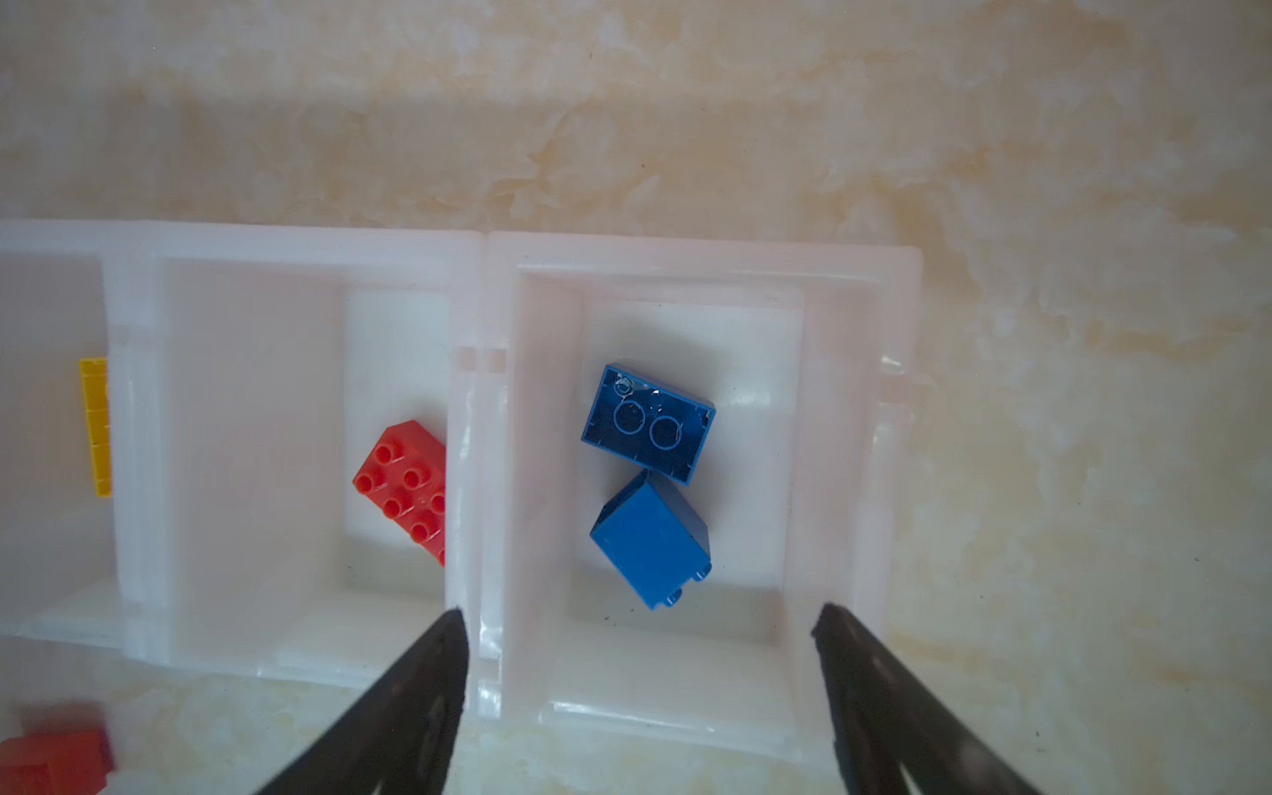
> need width of the blue lego at pixel column 651, row 423
Answer in meters. Digits only.
0.032
> distance camera the blue lego at pixel column 651, row 423
Answer in meters. Digits only.
0.183
> The blue lego at pixel column 651, row 423 — real length, in meters? Digits only.
0.048
